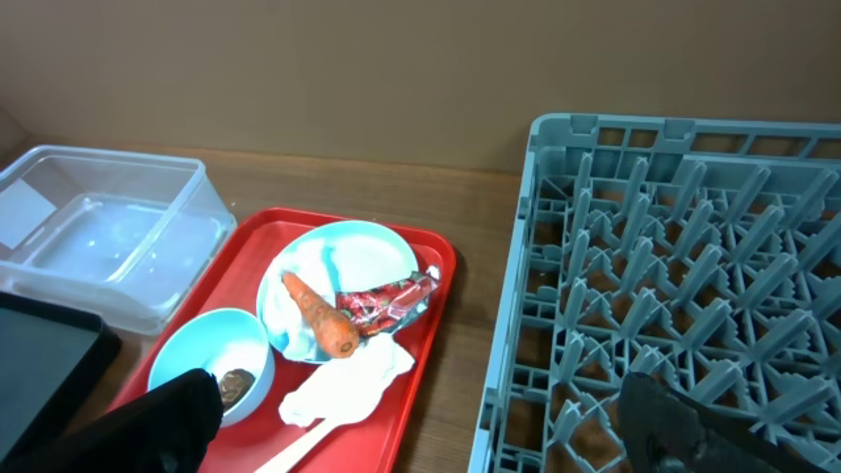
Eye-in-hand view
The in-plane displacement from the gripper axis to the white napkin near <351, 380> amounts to 6cm to the left and 21cm down.
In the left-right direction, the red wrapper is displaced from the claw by 4cm to the left.
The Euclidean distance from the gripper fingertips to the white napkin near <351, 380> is 32cm.
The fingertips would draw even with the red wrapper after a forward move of 29cm.
